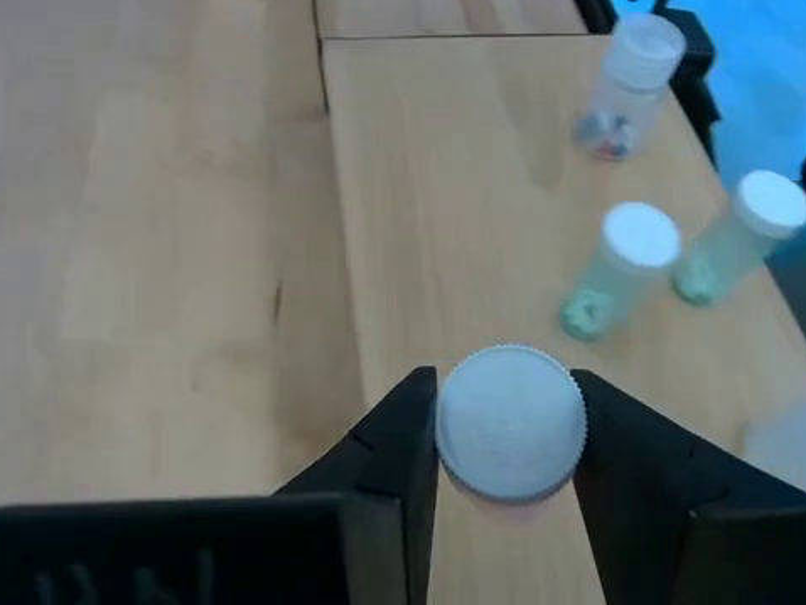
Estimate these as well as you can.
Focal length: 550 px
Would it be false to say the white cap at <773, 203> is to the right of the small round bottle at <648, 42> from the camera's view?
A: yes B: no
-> B: no
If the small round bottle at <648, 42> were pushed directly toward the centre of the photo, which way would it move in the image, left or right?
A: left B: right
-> A: left
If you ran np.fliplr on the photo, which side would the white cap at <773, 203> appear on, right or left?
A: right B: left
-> B: left
